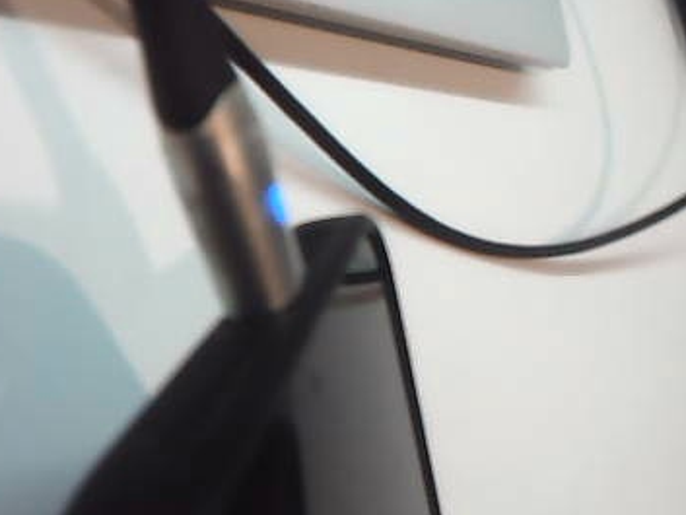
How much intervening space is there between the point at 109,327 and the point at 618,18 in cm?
20.5

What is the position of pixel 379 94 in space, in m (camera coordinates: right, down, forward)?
(0.008, -0.035, 0.190)

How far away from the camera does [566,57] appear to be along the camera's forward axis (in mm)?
224

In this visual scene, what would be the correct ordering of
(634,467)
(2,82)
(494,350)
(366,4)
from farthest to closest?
(634,467)
(494,350)
(366,4)
(2,82)

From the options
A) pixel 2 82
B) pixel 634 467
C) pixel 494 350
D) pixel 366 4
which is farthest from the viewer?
pixel 634 467

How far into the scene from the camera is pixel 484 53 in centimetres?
20.7

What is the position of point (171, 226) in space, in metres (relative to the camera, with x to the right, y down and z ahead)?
(-0.028, -0.005, 0.149)

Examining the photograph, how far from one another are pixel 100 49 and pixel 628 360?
16.1cm

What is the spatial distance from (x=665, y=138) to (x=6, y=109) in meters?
0.214

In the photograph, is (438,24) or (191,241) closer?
(191,241)

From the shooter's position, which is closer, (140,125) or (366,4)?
(140,125)

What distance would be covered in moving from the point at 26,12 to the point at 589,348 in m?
0.153

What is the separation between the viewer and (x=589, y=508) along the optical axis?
210mm

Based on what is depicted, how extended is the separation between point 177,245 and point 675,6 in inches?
9.25

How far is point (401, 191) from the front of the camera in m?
0.188

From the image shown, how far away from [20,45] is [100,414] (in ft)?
0.183

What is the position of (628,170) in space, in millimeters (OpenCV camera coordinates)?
(87, -27, 261)

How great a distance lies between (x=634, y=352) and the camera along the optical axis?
240 millimetres

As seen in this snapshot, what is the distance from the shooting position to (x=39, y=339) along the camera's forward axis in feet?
0.428

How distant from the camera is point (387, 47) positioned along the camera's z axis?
0.639 feet

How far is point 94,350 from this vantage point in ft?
0.444

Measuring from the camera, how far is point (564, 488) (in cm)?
20.5

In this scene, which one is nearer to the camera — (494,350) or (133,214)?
(133,214)
